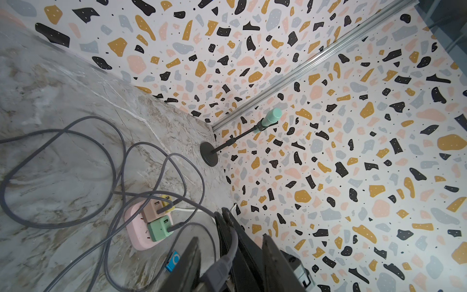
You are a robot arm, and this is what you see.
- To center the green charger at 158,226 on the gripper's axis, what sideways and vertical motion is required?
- You'd move 154 mm left and 201 mm down.
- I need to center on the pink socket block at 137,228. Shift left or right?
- That's left.
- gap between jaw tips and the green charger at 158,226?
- My estimate: 312 mm.
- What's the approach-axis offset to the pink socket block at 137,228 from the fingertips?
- Approx. 179 mm.
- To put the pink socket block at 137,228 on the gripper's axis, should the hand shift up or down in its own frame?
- You'd move down.
